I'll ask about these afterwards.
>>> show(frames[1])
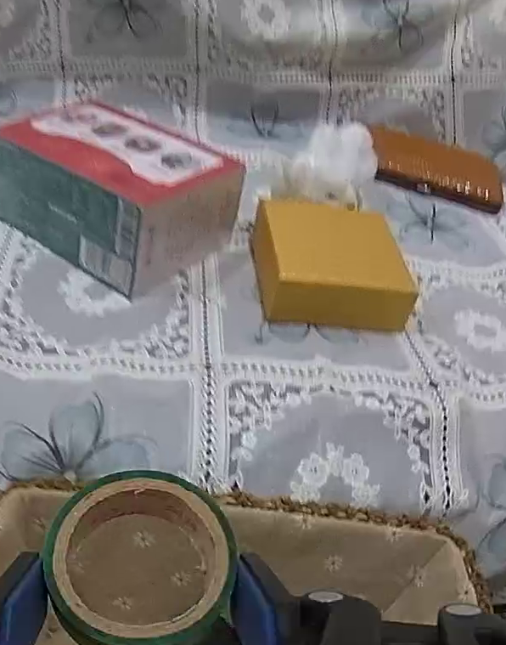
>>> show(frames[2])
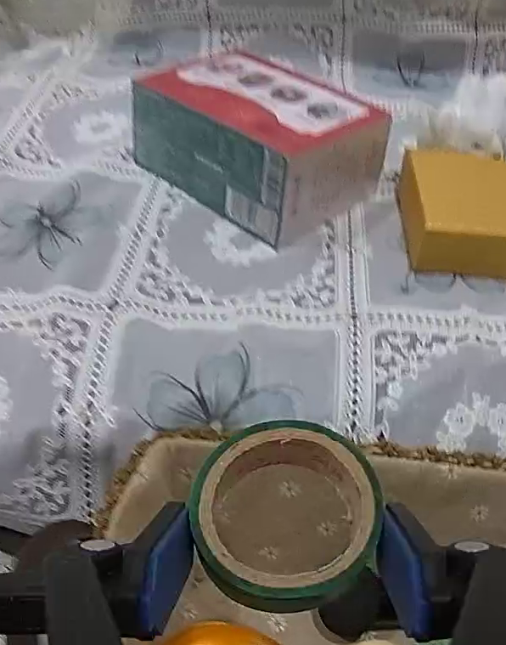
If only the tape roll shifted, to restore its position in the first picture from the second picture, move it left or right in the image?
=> left
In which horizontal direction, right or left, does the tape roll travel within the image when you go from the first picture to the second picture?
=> right
